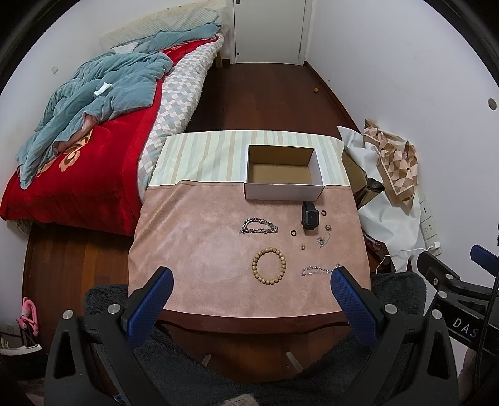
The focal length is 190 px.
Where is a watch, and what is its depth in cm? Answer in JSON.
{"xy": [309, 215], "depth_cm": 39.6}
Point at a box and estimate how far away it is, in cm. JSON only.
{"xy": [282, 191], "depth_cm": 42.6}
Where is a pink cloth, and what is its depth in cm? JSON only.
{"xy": [199, 250], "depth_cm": 40.8}
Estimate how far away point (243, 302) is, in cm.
35.9
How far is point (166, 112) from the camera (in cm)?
61.1
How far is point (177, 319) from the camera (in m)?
0.336
